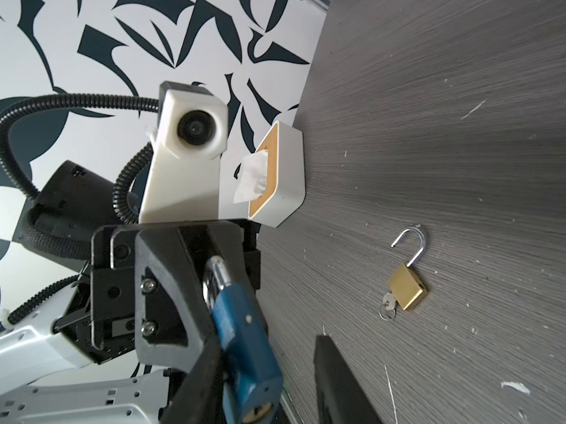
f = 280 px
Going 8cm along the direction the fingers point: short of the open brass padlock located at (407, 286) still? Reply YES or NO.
YES.
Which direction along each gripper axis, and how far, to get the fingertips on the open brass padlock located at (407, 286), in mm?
Go 132mm to the right, 112mm down and 138mm forward.
